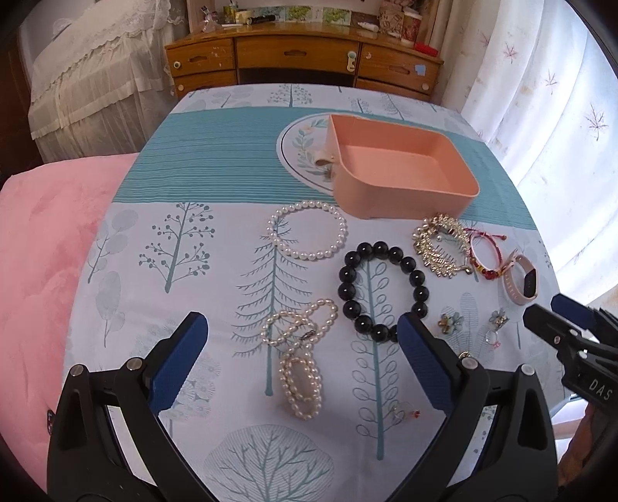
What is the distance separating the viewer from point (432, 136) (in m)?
0.280

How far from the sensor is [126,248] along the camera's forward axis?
21.1 centimetres

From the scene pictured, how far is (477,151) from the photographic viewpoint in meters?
0.347

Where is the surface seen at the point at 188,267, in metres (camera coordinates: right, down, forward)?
(-0.108, 0.023, 0.205)

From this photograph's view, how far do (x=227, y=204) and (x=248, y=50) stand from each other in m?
0.872

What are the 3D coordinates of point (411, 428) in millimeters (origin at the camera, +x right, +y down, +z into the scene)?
(89, 153, 135)

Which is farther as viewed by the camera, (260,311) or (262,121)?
(262,121)

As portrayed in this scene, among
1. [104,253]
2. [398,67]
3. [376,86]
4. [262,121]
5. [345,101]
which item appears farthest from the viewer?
[376,86]

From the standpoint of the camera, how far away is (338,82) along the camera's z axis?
2.658ft

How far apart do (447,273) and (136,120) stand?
1.351 meters

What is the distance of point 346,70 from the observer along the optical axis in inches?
29.63

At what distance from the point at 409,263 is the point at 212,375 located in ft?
0.640

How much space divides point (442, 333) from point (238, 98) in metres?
0.489

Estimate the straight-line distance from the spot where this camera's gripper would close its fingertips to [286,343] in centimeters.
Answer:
6.4

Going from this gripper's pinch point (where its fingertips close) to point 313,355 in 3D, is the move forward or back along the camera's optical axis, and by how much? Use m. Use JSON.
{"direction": "forward", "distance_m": 0.041}

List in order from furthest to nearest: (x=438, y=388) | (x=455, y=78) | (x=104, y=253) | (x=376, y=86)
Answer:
(x=376, y=86) → (x=455, y=78) → (x=104, y=253) → (x=438, y=388)

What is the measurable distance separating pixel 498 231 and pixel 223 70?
1.087m

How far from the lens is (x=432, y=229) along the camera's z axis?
23.1 centimetres

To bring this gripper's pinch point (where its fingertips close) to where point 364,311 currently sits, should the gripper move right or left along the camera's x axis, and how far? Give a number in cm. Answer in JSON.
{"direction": "right", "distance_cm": 5.2}

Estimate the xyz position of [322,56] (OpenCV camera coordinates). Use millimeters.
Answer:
(75, -723, 714)

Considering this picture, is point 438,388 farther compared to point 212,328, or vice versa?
point 212,328

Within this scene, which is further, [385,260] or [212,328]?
[385,260]

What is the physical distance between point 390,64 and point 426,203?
838 millimetres

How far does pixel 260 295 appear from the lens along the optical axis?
0.641 feet

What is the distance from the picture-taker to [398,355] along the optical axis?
170 millimetres

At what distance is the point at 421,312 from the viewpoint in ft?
0.591

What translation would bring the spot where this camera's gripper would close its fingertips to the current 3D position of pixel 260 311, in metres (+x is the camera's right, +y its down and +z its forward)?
(-0.035, 0.022, 0.058)
